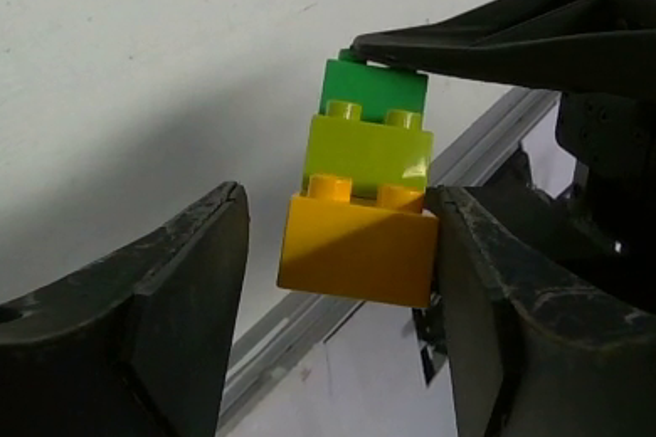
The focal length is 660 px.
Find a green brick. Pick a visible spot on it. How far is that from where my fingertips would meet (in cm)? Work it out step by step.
Where the fingertips would meet: at (340, 200), depth ≈ 14.9 cm
Green brick: at (382, 89), depth ≈ 20.2 cm
Ahead = object depth − fingertip depth = 20.2 − 14.9 = 5.3 cm
Right of the fingertips ≈ 1.1 cm
Down from the fingertips ≈ -2.8 cm
Total distance = √(ahead² + right² + down²) = √(5.3² + 1.1² + (-2.8)²) = 6.1 cm
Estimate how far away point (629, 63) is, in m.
0.163
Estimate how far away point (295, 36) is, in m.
0.394
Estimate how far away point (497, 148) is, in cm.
59.5
